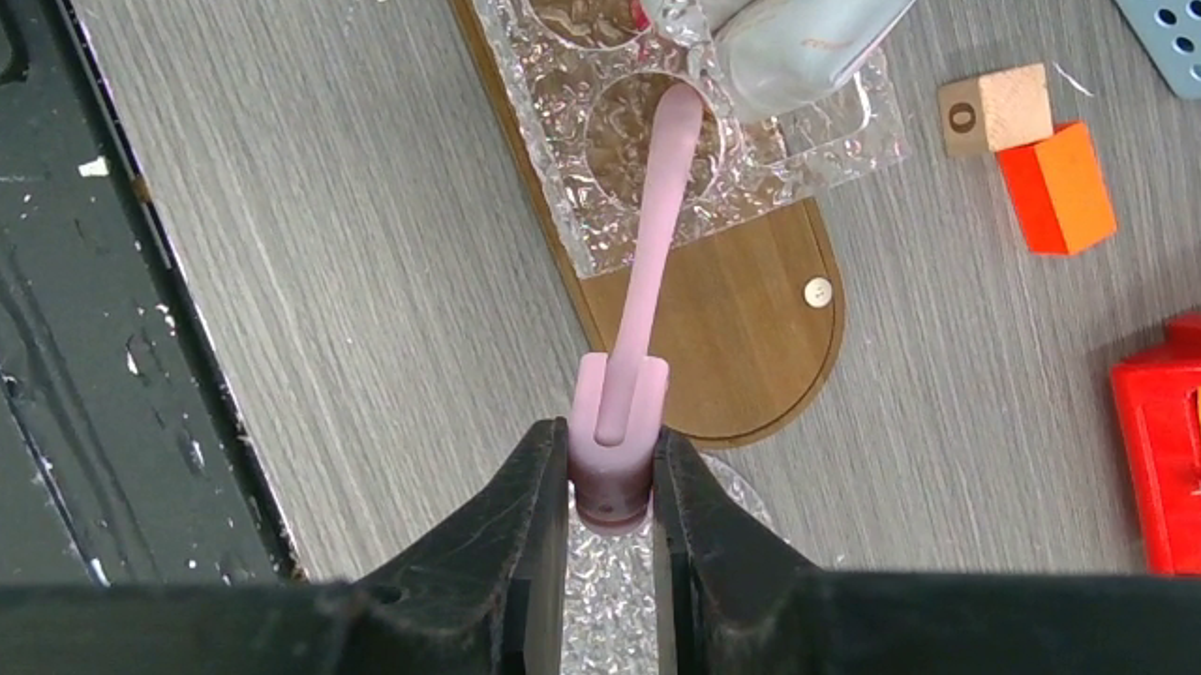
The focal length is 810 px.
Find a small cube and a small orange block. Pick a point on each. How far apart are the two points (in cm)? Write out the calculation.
Small cube: pixel (999, 104), depth: about 31.7 cm
Small orange block: pixel (1049, 169), depth: about 33.2 cm
Gap across the image: about 3.6 cm
Depth gap = 33.2 - 31.7 = 1.5 cm
Total distance = sqrt(gap across the image^2 + depth gap^2) = sqrt(3.6^2 + 1.5^2) = 3.9 cm
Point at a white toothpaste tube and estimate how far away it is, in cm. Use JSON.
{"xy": [794, 44], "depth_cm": 16.4}
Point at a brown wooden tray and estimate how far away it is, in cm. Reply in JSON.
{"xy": [751, 347], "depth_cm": 31.5}
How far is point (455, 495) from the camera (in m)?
0.33
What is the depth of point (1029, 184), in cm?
34.3
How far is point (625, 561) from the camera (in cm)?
34.4
